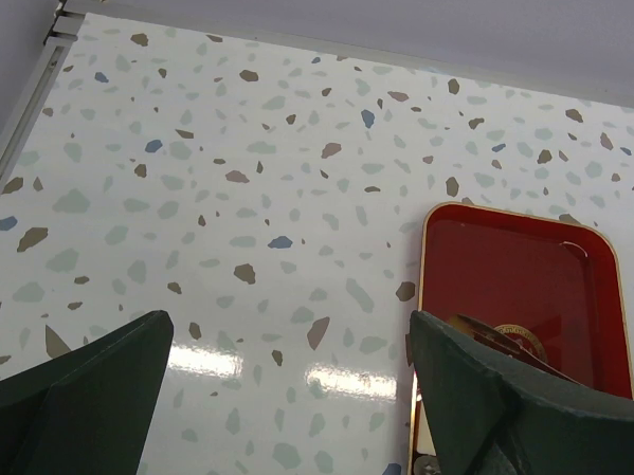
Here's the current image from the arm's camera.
**Question:** Should the camera pan right to bring the red tray at x=541, y=275 to the centre of the shot?
**Answer:** Yes

**Question:** To push the red tray at x=541, y=275 off the nearer of the photo's left and right edges, which side of it do I poke, right or left?
**Answer:** Left

